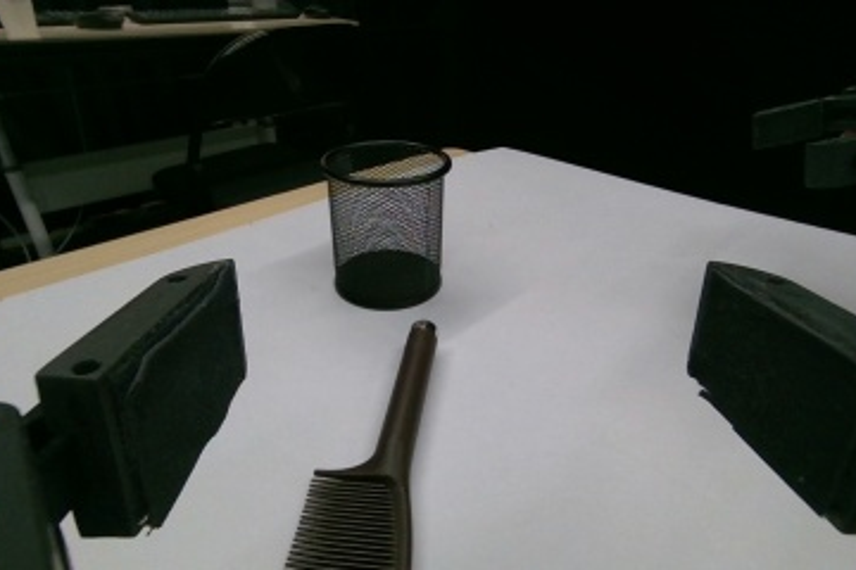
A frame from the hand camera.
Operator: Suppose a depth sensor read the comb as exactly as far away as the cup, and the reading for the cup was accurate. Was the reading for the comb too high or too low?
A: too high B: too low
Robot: A
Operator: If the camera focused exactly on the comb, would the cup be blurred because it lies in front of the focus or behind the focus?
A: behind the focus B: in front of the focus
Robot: A
